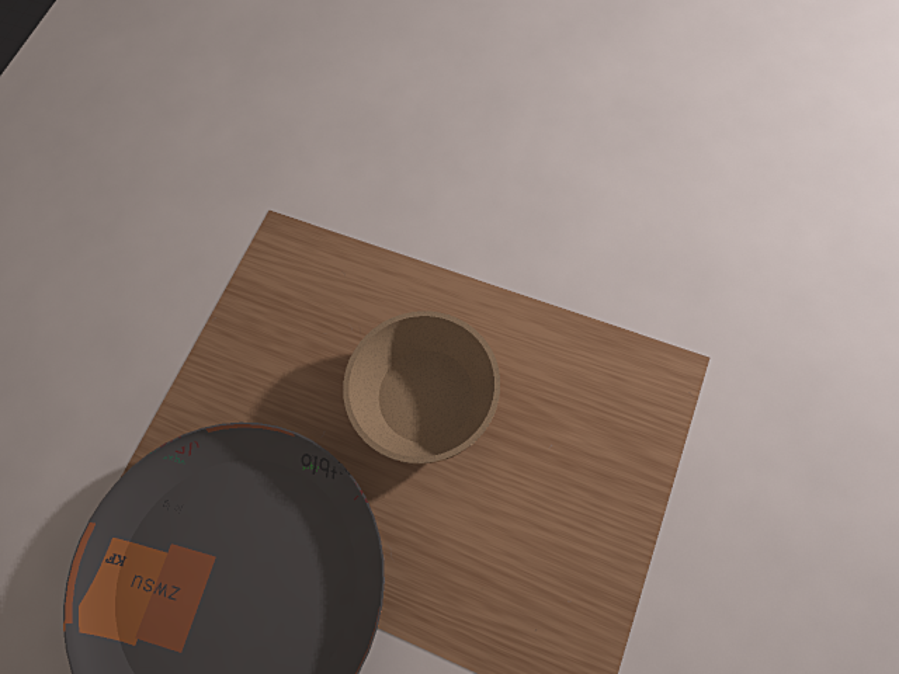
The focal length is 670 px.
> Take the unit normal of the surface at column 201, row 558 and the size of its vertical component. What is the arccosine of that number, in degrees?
0
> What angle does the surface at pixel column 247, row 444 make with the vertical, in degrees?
57
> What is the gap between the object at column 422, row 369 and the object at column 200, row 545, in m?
0.02
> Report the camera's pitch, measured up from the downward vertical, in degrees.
21
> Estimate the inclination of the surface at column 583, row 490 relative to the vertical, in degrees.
90
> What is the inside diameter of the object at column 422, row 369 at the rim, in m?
0.08
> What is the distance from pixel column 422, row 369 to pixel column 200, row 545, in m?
0.17
